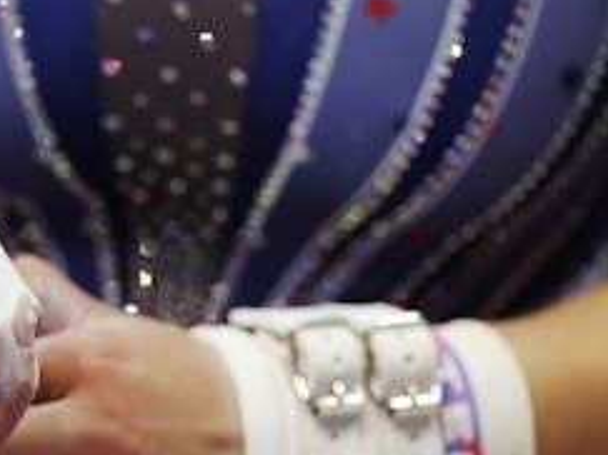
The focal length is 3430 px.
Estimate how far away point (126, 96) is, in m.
0.975
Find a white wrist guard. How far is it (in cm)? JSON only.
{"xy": [374, 431], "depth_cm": 92.7}
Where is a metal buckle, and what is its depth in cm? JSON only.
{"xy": [406, 391], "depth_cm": 92.9}
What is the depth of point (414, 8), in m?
0.978
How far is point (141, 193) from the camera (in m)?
0.993
